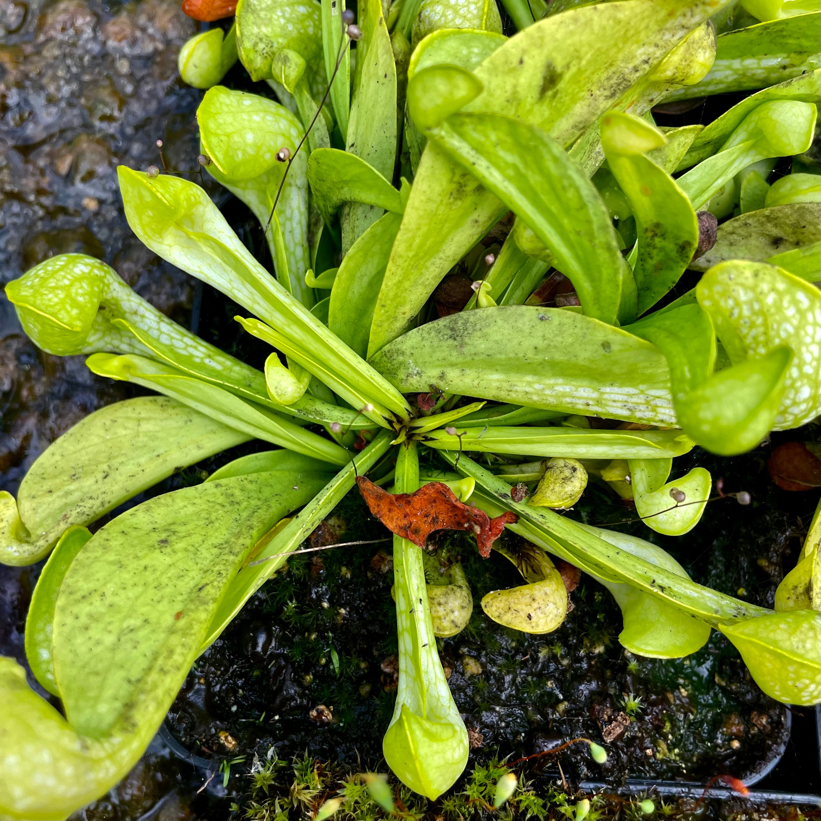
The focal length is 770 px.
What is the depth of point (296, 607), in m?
0.180
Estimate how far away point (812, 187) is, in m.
0.163
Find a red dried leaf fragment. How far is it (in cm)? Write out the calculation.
Position in the image: (432, 514)
Edges: (363, 497), (517, 520)
Apparent size = sqrt((517 - 363)^2 + (520 - 497)^2) = 156 px
Physical size: about 3.1 cm
Distance from the camera = focal length * physical size / apparent size = 770 * 3.1 / 156 = 15.3 cm
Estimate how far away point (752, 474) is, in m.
0.195
